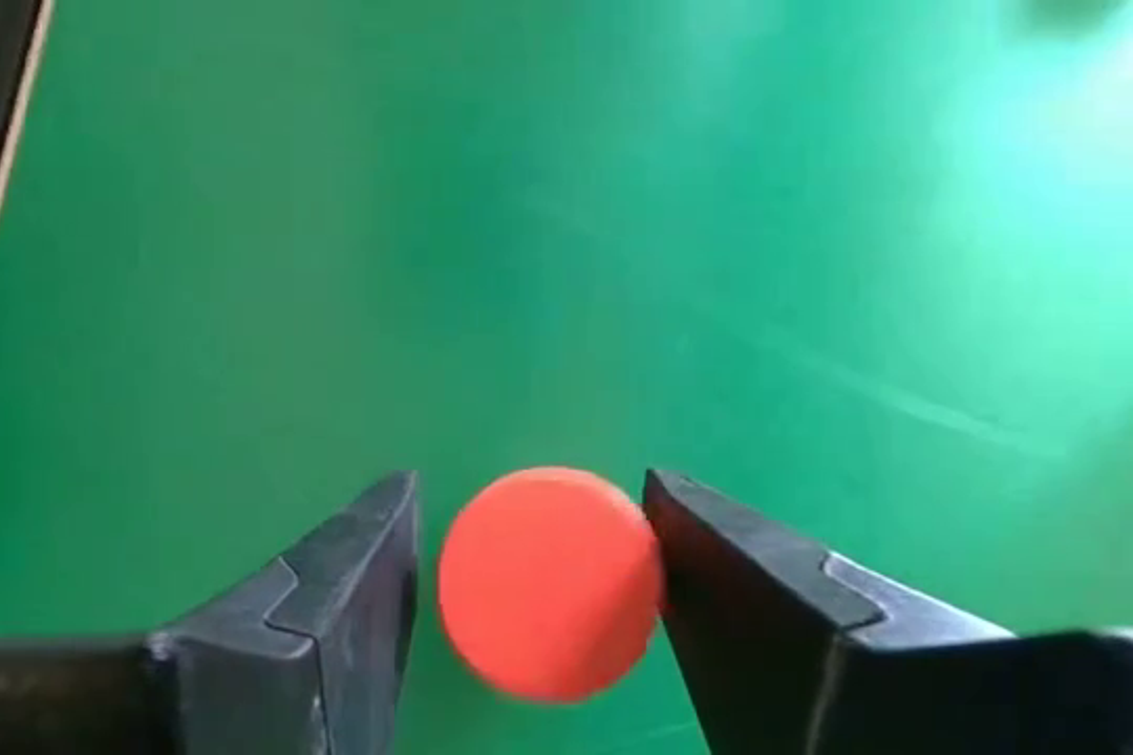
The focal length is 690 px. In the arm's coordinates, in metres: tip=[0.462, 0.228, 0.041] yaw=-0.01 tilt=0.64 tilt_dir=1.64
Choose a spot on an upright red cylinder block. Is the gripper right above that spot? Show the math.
Upright red cylinder block: pixel (548, 581)
Where the gripper would land: (542, 495)
Offset right in the image ≈ 0.000 m
Offset up in the image ≈ -0.013 m
Image right, in the arm's axes = (cos(yaw), sin(yaw)) = (cos(-0.01), sin(-0.01)) = (1.000, -0.010)
Image up, in the arm's axes = (-sin(yaw), cos(yaw)) = (0.010, 1.000)
Move = offset right × image right + offset up × image up = 0.000 × (1.000, -0.010) + (-0.013) × (0.010, 1.000) = (0.000, -0.013) m
New position = tip + move = (0.462, 0.228) + (0.000, -0.013) = (0.462, 0.215) m
Distance to move = √(0.000² + (-0.013)²) = 0.013 m
Lined up (within 0.02 m)? 0.013 < 0.02, so yes
